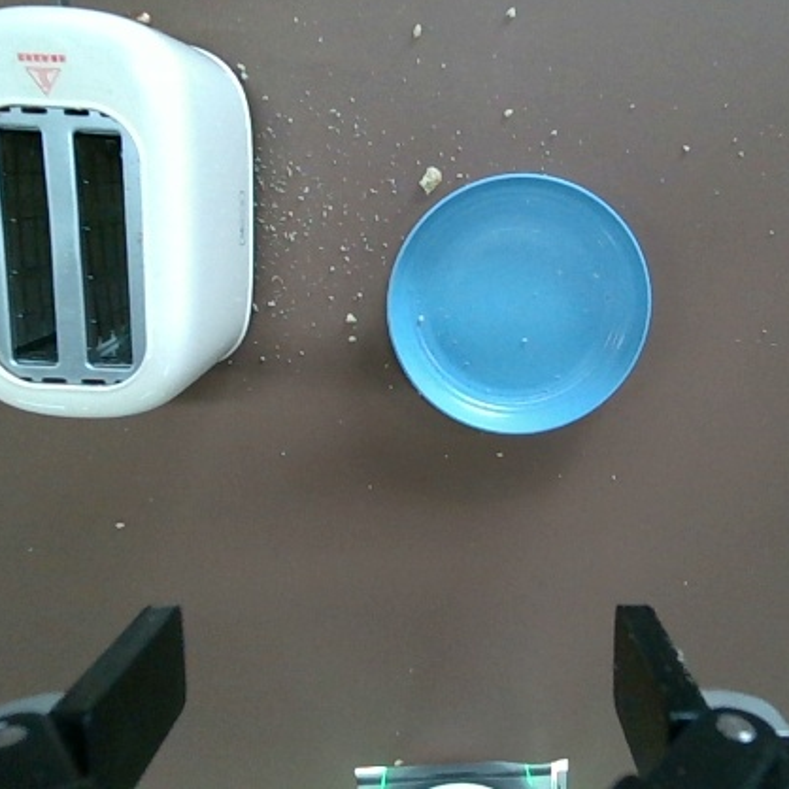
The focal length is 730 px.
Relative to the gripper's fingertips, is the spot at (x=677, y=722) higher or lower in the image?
In the image, the spot at (x=677, y=722) appears lower than the gripper's fingertips.
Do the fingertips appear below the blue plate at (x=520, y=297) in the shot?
Yes.
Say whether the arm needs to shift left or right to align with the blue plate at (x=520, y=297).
The blue plate is positioned to the gripper's right.
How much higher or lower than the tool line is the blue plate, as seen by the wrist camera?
The vertical component of the blue plate's offset from the gripper axis, in the wrist image, is 6.3 centimetres up.
